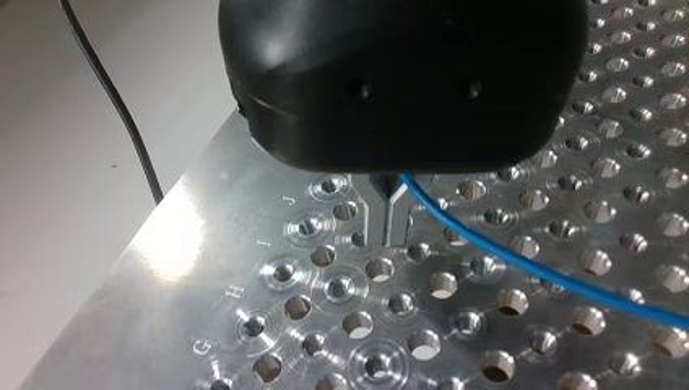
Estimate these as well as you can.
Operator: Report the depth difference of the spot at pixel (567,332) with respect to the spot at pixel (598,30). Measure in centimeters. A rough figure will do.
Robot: approximately -8 centimeters
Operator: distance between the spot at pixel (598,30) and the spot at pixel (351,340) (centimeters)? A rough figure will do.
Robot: approximately 18 centimeters
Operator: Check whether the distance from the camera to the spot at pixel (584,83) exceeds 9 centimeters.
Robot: yes
